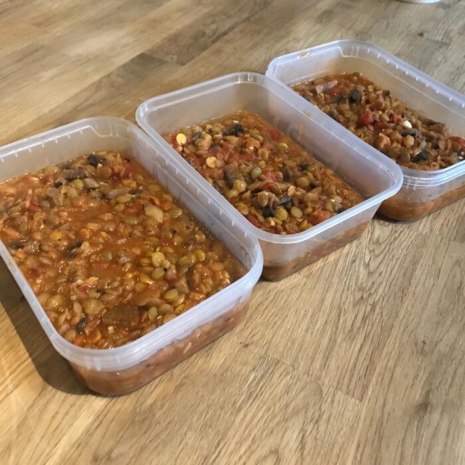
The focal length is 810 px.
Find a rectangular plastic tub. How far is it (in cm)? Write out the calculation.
Location: (301, 132)
Endpoints: (178, 90), (367, 220)
Size in pixels = sqrt((367 - 178)**2 + (220 - 90)**2) = 229 px
True size ~ 16.6 cm
Distance from the camera = focal length * true size / size in pixels = 810 * 16.6 / 229 = 58.7 cm
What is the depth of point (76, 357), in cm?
43.3
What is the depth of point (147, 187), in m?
0.54
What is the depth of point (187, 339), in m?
0.46
